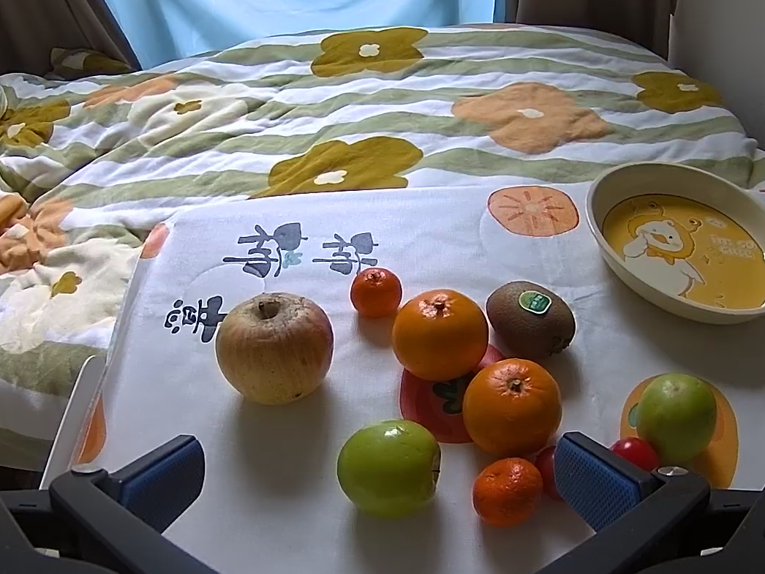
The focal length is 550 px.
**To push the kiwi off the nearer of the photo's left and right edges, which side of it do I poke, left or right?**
left

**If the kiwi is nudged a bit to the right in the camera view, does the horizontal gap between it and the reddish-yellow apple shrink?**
no

